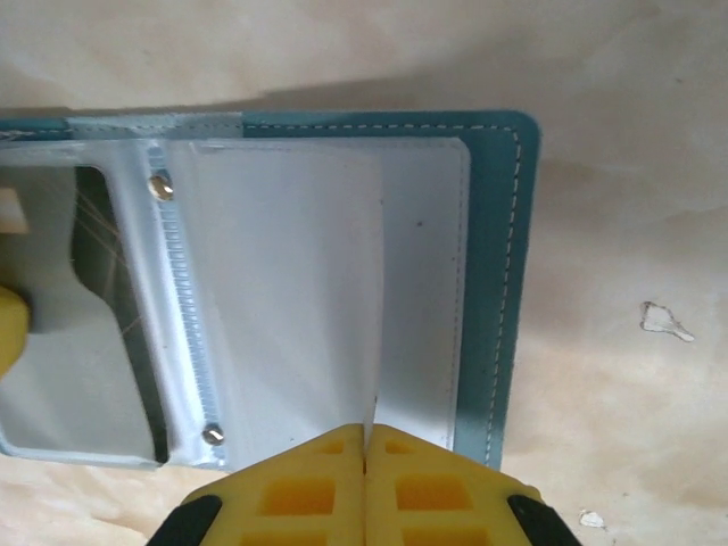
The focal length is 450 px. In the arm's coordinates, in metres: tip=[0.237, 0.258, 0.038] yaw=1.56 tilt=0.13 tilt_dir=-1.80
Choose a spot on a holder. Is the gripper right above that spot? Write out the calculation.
Holder: pixel (501, 286)
Going straight down, the gripper lands at: (378, 370)
Offset right in the image ~ 0.029 m
Offset up in the image ~ 0.025 m
Image right, in the arm's axes = (cos(yaw), sin(yaw)) = (cos(1.56), sin(1.56)) = (0.011, 1.000)
Image up, in the arm's axes = (-sin(yaw), cos(yaw)) = (-1.000, 0.011)
Move = offset right * image right + offset up * image up = 0.029 * (0.011, 1.000) + 0.025 * (-1.000, 0.011) = (-0.025, 0.029) m
Goal = tip + move = (0.237, 0.258) + (-0.025, 0.029) = (0.212, 0.287) m
Distance to move = sqrt((-0.025)**2 + 0.029**2) = 0.038 m
Lined up (within 0.02 m)? 0.038 >= 0.02, so no
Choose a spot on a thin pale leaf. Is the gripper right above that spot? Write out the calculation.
Thin pale leaf: pixel (286, 286)
Going straight down, the gripper lands at: (378, 370)
Offset right in the image ~ -0.022 m
Offset up in the image ~ 0.024 m
Image right, in the arm's axes = (cos(yaw), sin(yaw)) = (cos(1.56), sin(1.56)) = (0.011, 1.000)
Image up, in the arm's axes = (-sin(yaw), cos(yaw)) = (-1.000, 0.011)
Move = offset right * image right + offset up * image up = -0.022 * (0.011, 1.000) + 0.024 * (-1.000, 0.011) = (-0.024, -0.022) m
Goal = tip + move = (0.237, 0.258) + (-0.024, -0.022) = (0.213, 0.236) m
Distance to move = sqrt((-0.024)**2 + (-0.022)**2) = 0.033 m
Lined up (within 0.02 m)? 0.033 >= 0.02, so no
